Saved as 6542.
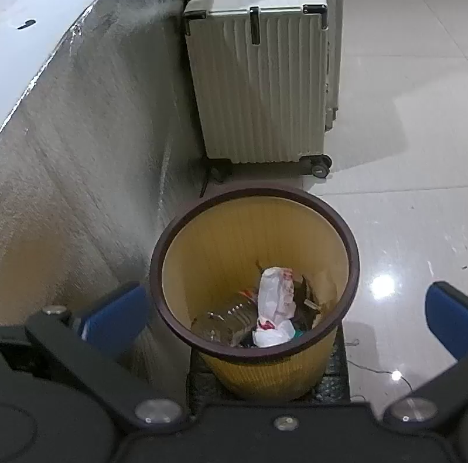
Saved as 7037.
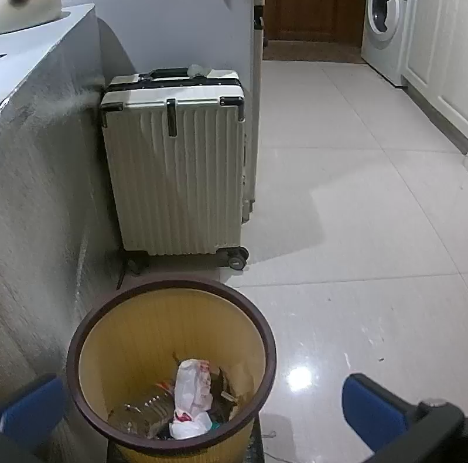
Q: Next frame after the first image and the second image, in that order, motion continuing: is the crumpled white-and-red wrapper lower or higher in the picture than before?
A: lower
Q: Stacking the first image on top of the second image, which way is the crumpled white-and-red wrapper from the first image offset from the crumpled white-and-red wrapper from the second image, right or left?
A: right
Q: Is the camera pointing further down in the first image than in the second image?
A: yes
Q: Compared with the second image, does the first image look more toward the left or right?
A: left
